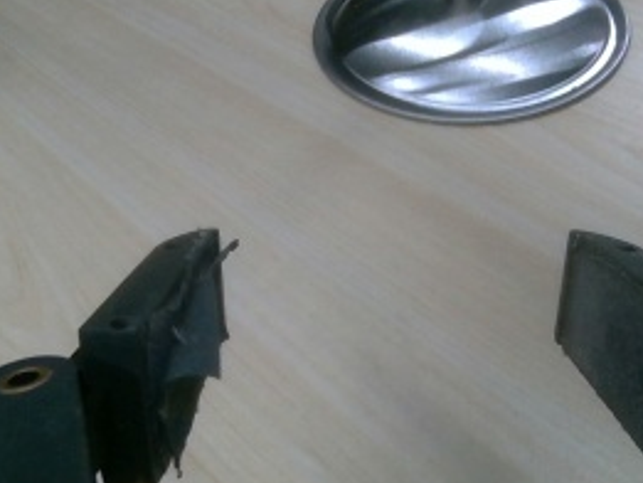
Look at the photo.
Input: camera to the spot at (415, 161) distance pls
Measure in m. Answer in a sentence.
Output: The z-distance from the camera to the spot at (415, 161) is 0.208 meters.
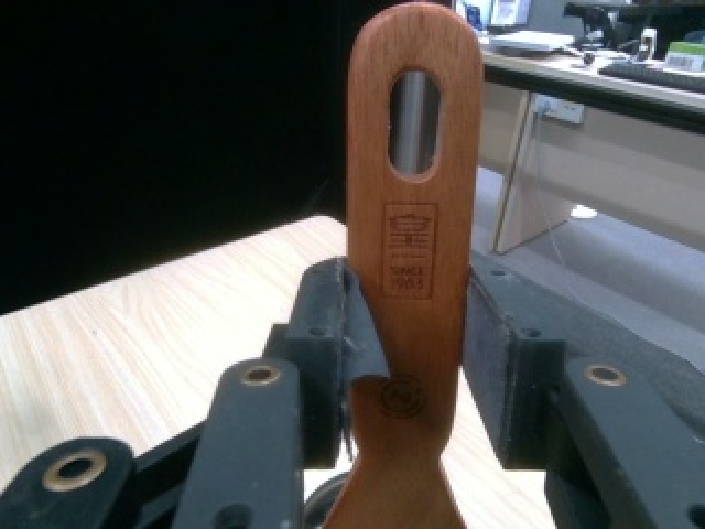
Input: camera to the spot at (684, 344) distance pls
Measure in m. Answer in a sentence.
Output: The z-distance from the camera to the spot at (684, 344) is 1.678 meters.
